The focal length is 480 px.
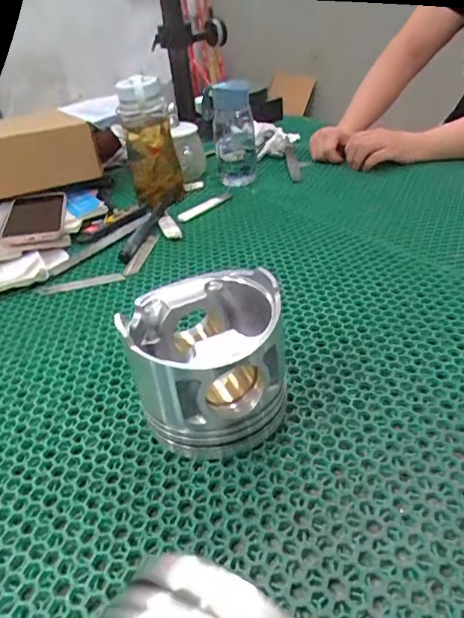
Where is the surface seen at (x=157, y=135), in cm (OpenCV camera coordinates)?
(-10.4, -24.1, 66.7)

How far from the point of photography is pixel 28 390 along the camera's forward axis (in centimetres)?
42.3

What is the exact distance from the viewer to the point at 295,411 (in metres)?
0.368

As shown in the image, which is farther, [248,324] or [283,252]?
[283,252]

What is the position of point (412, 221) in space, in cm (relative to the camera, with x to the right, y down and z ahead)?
(24.5, -11.8, 64.9)

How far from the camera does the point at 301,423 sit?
35.9cm

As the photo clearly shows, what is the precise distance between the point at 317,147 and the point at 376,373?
55.1 cm

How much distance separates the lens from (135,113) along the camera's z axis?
65.5cm

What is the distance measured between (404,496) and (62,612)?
21.3 centimetres

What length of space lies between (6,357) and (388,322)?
0.367 meters

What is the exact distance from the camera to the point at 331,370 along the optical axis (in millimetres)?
400

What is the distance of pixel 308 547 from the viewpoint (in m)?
0.284

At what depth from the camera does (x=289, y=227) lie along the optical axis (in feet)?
2.082

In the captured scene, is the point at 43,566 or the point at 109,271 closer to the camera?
the point at 43,566

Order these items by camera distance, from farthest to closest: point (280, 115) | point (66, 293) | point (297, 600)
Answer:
point (280, 115) > point (66, 293) > point (297, 600)

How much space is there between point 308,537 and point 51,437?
210 mm

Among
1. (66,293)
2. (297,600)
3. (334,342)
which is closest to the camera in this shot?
(297,600)

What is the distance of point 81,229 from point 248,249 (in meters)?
0.247

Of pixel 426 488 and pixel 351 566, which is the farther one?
pixel 426 488

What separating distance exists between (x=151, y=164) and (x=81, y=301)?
0.274 metres

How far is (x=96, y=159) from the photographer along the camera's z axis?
754mm

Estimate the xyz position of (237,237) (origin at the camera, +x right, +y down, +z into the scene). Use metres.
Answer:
(0.007, -0.093, 0.621)

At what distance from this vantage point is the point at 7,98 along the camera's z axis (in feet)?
5.875
